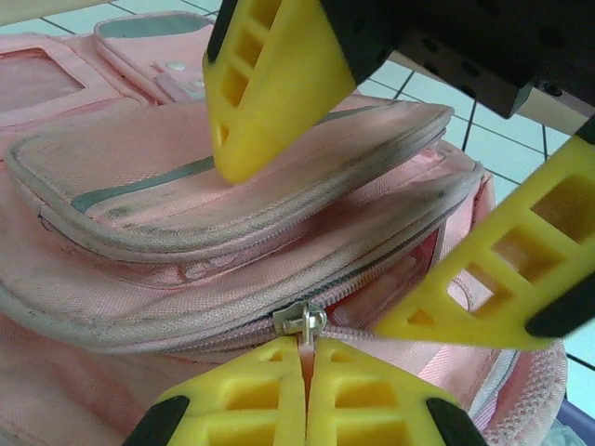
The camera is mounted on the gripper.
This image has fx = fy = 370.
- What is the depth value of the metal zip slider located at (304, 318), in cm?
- 9.1 cm.
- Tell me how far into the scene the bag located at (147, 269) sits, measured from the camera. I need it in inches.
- 4.3 in.
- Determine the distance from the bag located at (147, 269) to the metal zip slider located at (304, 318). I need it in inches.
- 2.0 in.
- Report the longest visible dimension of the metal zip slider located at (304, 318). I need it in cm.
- 1.3 cm.
